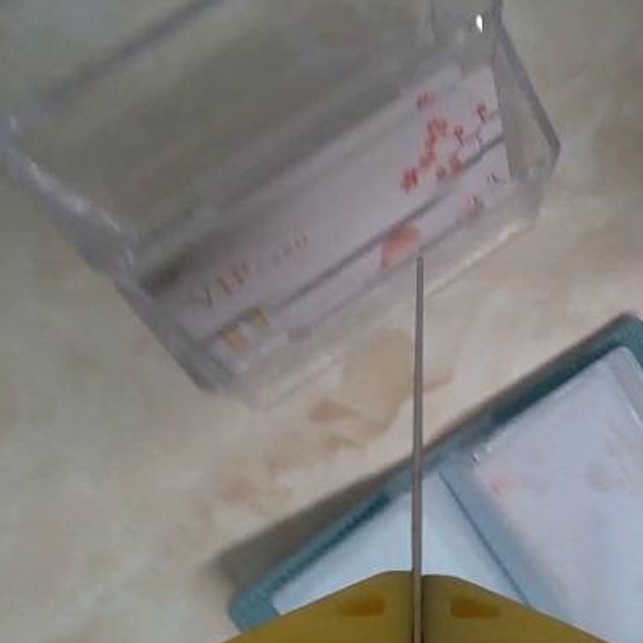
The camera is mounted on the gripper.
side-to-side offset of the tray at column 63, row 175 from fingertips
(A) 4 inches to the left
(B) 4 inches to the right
A
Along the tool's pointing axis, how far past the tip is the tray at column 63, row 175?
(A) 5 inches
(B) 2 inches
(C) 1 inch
A
